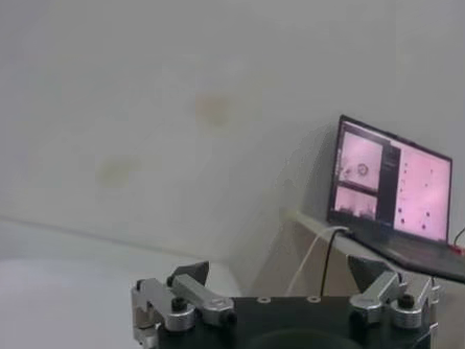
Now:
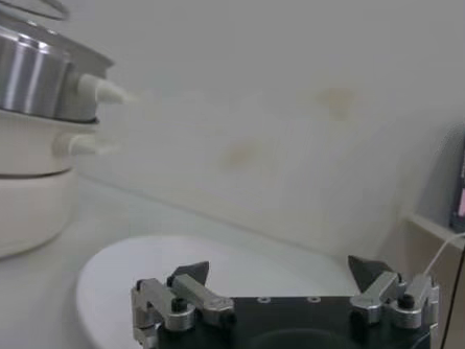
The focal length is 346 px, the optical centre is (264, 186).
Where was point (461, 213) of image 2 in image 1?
[337, 208]
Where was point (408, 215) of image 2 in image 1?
[292, 215]
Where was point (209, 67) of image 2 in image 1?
[75, 79]
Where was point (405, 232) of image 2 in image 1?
[292, 231]
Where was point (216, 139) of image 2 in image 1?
[90, 153]
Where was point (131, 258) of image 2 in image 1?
out of view
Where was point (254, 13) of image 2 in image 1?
[119, 23]
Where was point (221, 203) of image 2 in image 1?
[101, 218]
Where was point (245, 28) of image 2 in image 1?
[110, 39]
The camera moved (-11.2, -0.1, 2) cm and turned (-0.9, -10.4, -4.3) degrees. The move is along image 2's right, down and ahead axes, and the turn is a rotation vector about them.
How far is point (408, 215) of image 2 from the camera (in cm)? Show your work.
In image 1: (292, 215)
Lens distortion: small
With the camera's turn undone = (292, 215) rotated by (0.9, 10.4, 4.3) degrees = (355, 215)
Shift in x = 355 − 408 = -53 px
Pixels from centre = 355 − 264 = 91 px
Depth = (focal length × move right − pixels from centre × move ahead) ÷ shift = (346 × (-11.2) − 91 × 2) ÷ (-53) = (-3875.2 − 182) ÷ (-53) = -4057.2 ÷ (-53) = 76.6 cm
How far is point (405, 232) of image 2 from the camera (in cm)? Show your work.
In image 1: (292, 231)
Lens distortion: small
With the camera's turn undone = (292, 231) rotated by (0.9, 10.4, 4.3) degrees = (353, 231)
Shift in x = 353 − 405 = -52 px
Pixels from centre = 353 − 264 = 89 px
Depth = (focal length × move right − pixels from centre × move ahead) ÷ shift = (346 × (-11.2) − 89 × 2) ÷ (-52) = (-3875.2 − 178) ÷ (-52) = -4053.2 ÷ (-52) = 77.9 cm
